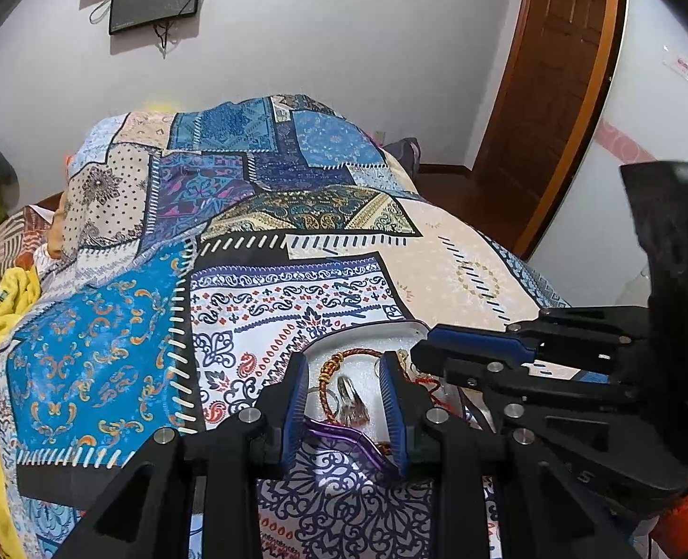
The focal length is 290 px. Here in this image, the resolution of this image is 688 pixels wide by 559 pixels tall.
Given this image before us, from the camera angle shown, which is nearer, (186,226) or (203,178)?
(186,226)

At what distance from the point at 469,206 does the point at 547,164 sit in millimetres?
630

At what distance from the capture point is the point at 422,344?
140 mm

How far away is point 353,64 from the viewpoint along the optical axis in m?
1.209

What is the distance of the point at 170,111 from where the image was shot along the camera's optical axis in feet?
3.295

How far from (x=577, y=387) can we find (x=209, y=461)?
120mm

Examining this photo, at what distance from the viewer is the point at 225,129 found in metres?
0.581

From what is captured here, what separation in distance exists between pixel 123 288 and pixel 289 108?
622mm

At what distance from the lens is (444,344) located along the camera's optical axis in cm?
13.3

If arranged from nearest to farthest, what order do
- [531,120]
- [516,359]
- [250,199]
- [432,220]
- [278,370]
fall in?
[516,359] → [278,370] → [250,199] → [432,220] → [531,120]

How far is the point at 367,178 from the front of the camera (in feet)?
1.953

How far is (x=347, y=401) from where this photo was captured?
0.143m

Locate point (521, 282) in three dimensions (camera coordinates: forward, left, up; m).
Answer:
(0.301, -0.211, -0.002)

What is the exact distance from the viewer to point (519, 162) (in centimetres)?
154.3

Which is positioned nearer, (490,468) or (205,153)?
(490,468)

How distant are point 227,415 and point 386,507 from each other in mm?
107

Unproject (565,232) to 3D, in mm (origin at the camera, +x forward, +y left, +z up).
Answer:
(907, -887, 198)

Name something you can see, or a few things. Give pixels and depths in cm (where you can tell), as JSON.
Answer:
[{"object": "braided reddish-brown bracelet", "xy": [360, 354]}, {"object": "patchwork bedspread", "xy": [109, 343], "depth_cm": 16.6}, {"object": "white tray", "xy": [409, 332], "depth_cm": 18.0}, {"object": "small silver-grey pendant", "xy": [351, 402], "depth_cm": 14.3}]
